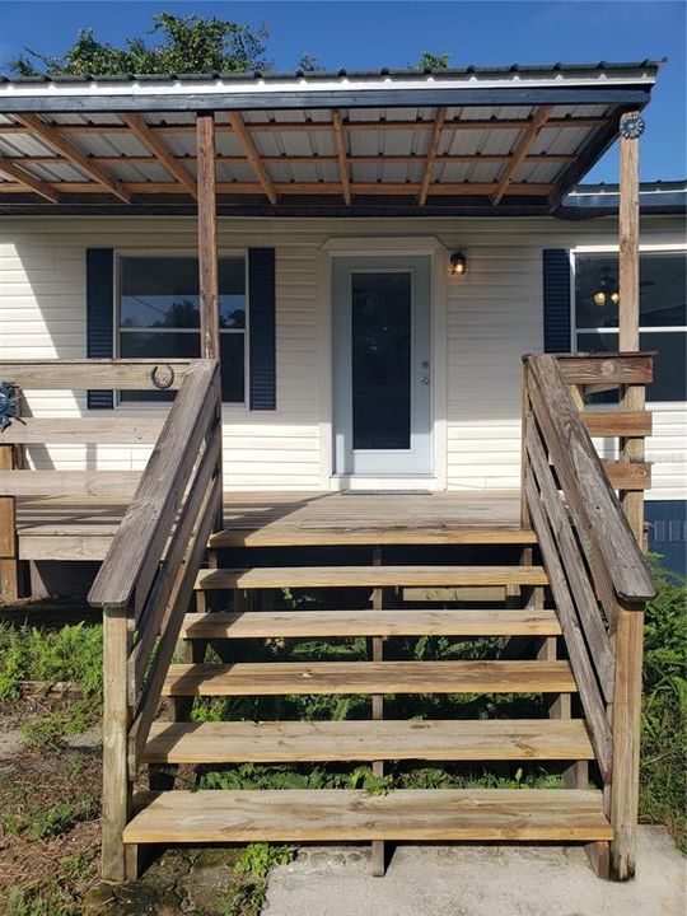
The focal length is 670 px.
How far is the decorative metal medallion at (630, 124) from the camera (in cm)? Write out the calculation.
Opposite edges: (632, 112), (632, 139)
Physical size ~ 17.1 cm
Size in the image = 139 - 112 = 27 px
Depth = focal length * physical size / size in the image = 670 * 17.1 / 27 = 424.3 cm
